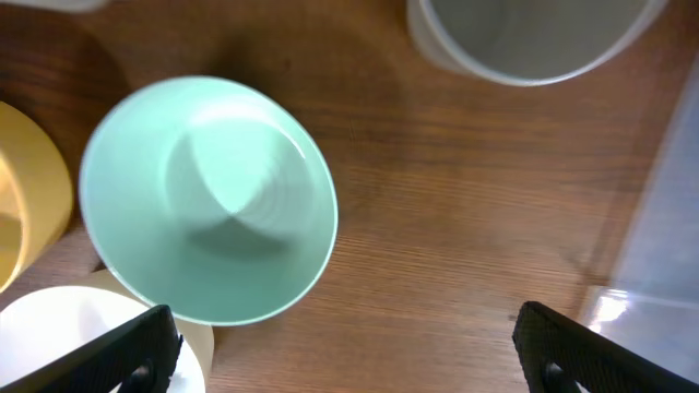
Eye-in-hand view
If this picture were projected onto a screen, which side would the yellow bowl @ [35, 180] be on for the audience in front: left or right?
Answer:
left
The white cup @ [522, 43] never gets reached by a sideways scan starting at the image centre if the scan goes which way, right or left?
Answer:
left
